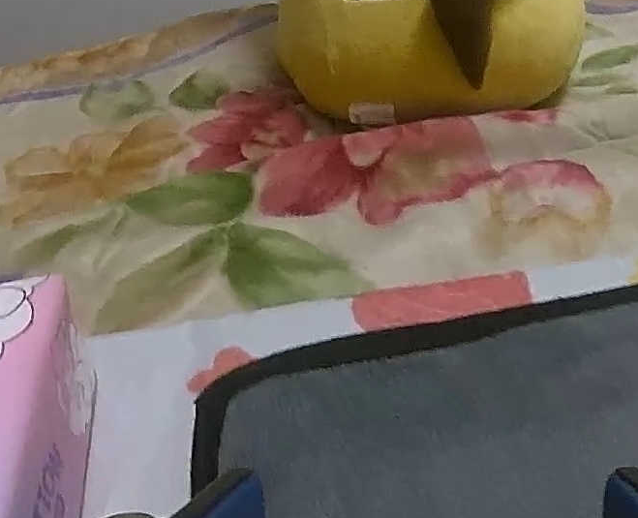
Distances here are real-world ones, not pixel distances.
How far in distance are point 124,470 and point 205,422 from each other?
0.036 metres

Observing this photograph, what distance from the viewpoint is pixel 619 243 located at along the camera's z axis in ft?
1.156

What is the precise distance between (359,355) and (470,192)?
181 millimetres

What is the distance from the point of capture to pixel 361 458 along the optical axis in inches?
8.68

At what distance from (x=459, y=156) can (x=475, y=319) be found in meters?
0.193

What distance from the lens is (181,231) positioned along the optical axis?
41.2 cm

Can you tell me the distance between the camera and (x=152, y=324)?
34.7 centimetres

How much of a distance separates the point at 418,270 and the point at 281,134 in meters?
0.191

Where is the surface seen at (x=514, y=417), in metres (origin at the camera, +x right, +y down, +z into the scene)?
(0.064, 0.052, 0.228)

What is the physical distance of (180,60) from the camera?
65.1 centimetres

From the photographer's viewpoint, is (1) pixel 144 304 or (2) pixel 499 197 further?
(2) pixel 499 197

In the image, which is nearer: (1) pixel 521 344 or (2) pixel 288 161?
(1) pixel 521 344

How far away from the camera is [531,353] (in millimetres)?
254

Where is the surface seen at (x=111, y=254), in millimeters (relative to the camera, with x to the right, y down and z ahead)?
(-120, -4, 404)

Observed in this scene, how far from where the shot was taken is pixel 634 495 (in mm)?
114

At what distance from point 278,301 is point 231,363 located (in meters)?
0.076

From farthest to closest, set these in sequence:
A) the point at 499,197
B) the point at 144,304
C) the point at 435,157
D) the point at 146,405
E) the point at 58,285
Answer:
the point at 435,157, the point at 499,197, the point at 144,304, the point at 146,405, the point at 58,285

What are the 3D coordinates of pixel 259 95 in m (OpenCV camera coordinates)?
(-0.049, -0.130, 0.566)

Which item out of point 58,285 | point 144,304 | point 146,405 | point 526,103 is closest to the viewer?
point 58,285

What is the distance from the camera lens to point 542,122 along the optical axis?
0.467 meters

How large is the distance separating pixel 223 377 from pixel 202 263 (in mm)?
133

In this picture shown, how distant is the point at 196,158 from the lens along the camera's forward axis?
501 millimetres

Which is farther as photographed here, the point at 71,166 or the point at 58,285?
the point at 71,166
